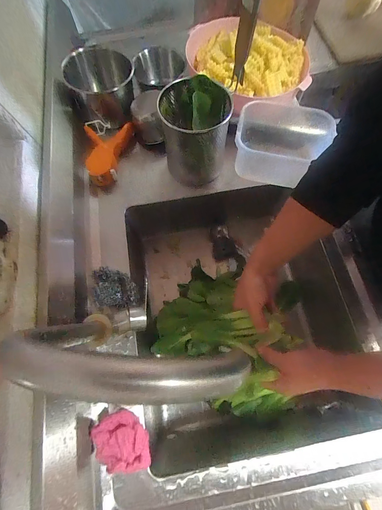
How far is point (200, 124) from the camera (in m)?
0.45
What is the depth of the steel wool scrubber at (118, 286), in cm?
45.6
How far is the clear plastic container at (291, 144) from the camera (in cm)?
53.9
